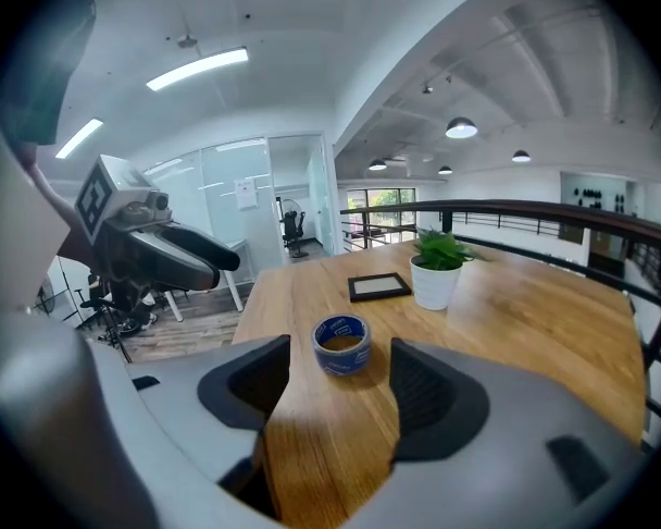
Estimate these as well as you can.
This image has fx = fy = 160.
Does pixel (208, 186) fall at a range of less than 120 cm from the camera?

No

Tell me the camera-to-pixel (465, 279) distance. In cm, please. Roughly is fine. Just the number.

39

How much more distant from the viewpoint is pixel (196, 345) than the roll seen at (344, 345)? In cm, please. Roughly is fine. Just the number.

104

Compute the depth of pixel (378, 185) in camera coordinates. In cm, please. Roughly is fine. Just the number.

514

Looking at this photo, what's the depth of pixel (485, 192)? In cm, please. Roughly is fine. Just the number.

366

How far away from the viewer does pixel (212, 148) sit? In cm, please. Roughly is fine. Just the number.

198

